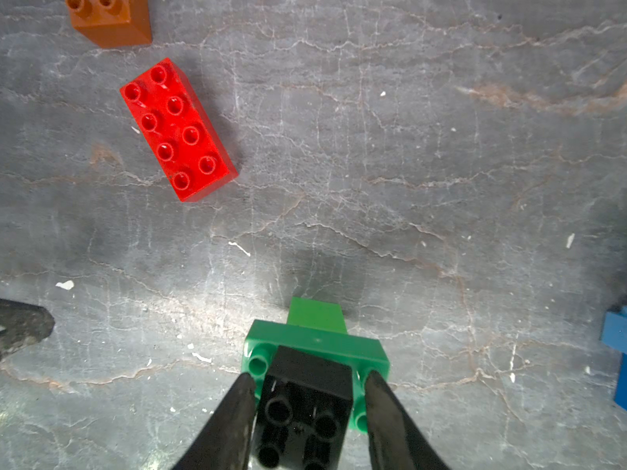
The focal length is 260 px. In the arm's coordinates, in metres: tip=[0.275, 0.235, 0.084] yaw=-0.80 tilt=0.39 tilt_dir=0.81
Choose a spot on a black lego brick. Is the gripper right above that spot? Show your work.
Black lego brick: pixel (307, 398)
Where the gripper would land: (311, 384)
Gap right in the image: about -0.001 m
Gap up in the image: about -0.002 m
Image right, in the arm's axes = (cos(yaw), sin(yaw)) = (cos(-0.80), sin(-0.80)) = (0.697, -0.717)
Image up, in the arm's axes = (-sin(yaw), cos(yaw)) = (0.717, 0.697)
Move = gap right * image right + gap up * image up = -0.001 * (0.697, -0.717) + (-0.002) * (0.717, 0.697) = (-0.002, -0.001) m
New position = tip + move = (0.275, 0.235) + (-0.002, -0.001) = (0.273, 0.234) m
Distance to move = sqrt((-0.002)^2 + (-0.001)^2) = 0.002 m
Lined up (within 0.02 m)? 0.002 < 0.02, so yes
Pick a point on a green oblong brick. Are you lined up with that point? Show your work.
Green oblong brick: pixel (315, 338)
Where the gripper would land: (311, 384)
Gap right in the image: about 0.001 m
Gap up in the image: about 0.006 m
Image right, in the arm's axes = (cos(yaw), sin(yaw)) = (cos(-0.80), sin(-0.80)) = (0.697, -0.717)
Image up, in the arm's axes = (-sin(yaw), cos(yaw)) = (0.717, 0.697)
Move = gap right * image right + gap up * image up = 0.001 * (0.697, -0.717) + 0.006 * (0.717, 0.697) = (0.005, 0.003) m
New position = tip + move = (0.275, 0.235) + (0.005, 0.003) = (0.280, 0.238) m
Distance to move = sqrt(0.005^2 + 0.003^2) = 0.006 m
Lined up (within 0.02 m)? 0.006 < 0.02, so yes
